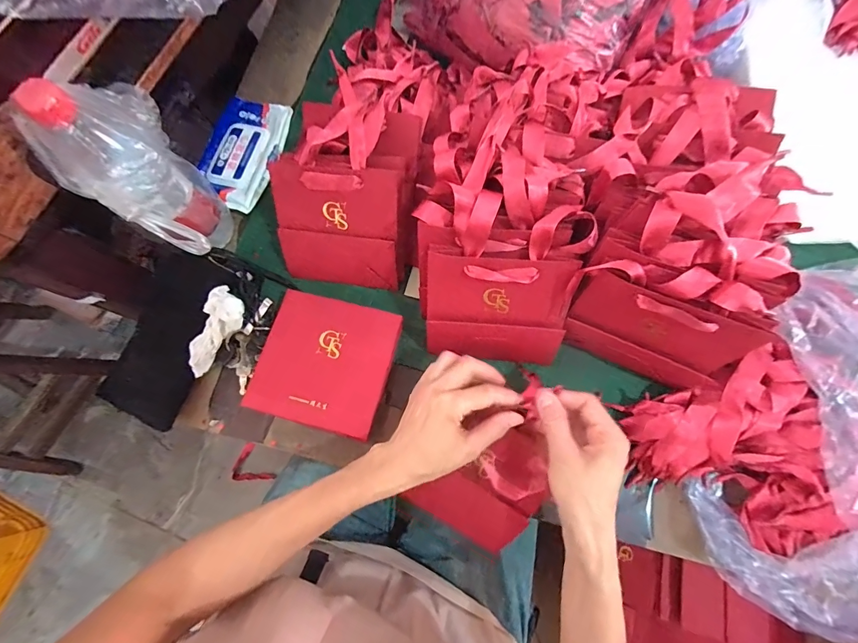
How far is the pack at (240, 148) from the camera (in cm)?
52.4
